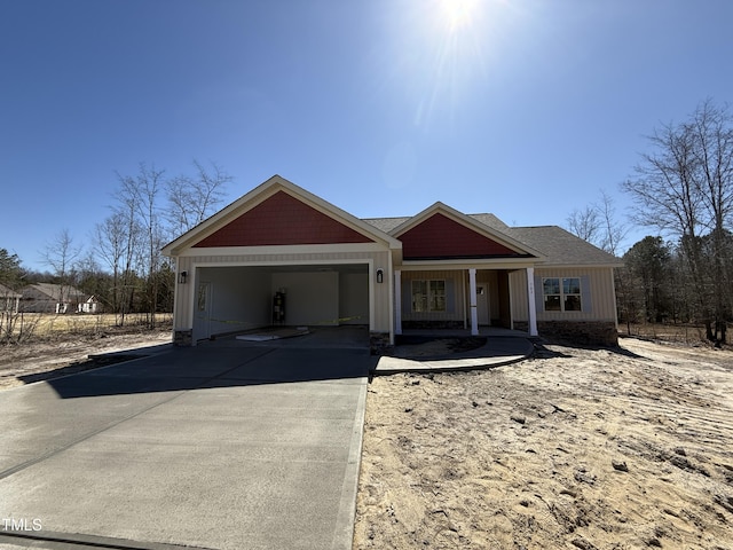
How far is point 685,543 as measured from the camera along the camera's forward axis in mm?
2320

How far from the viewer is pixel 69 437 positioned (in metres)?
3.75

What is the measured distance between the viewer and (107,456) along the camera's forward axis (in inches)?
129

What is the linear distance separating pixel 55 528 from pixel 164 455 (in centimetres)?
111

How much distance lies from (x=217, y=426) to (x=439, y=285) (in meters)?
12.0

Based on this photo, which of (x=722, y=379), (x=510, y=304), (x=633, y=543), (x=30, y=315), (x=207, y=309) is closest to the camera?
(x=633, y=543)

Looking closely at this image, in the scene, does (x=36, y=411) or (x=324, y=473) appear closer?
(x=324, y=473)

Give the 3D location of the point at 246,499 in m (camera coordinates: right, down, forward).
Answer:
(-0.96, 1.80, 2.58)

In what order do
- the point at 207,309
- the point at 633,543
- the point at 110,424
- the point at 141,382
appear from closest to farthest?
the point at 633,543 → the point at 110,424 → the point at 141,382 → the point at 207,309

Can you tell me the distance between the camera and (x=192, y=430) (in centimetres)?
398

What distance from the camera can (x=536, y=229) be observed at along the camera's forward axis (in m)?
17.8

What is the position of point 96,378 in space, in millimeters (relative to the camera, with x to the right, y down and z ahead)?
(-5414, 2080, 6441)

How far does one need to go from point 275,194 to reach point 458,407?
8.04 meters

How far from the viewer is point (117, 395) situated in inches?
211

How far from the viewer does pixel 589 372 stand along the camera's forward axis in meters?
7.61

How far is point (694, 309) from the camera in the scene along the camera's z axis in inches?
753

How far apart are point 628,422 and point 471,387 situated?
235cm

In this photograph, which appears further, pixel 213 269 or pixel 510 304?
pixel 510 304

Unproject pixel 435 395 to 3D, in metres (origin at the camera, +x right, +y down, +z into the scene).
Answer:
(1.23, 2.15, 5.70)

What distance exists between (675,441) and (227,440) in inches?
215

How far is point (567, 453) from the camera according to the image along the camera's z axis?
361 centimetres

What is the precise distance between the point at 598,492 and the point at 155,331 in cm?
1967

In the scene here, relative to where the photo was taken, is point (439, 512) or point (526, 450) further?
point (526, 450)
